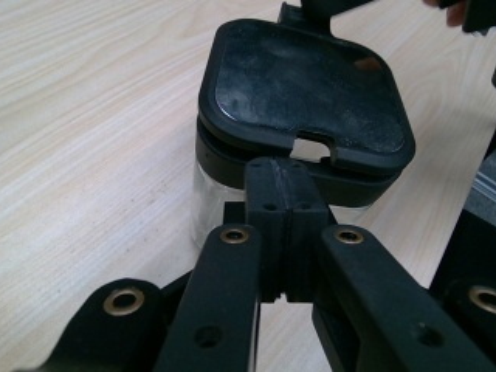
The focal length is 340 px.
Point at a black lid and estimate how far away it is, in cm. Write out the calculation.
Pixel: (296, 84)
Endpoints: (204, 76), (405, 114)
Apparent size = √((405 − 204)² + (114 − 76)²) = 205 px
Physical size ≈ 7.6 cm
Depth = focal length × physical size / apparent size = 340 × 7.6 / 205 = 12.6 cm
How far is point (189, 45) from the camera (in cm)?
26.8
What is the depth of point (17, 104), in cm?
20.6
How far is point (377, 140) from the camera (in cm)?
11.3
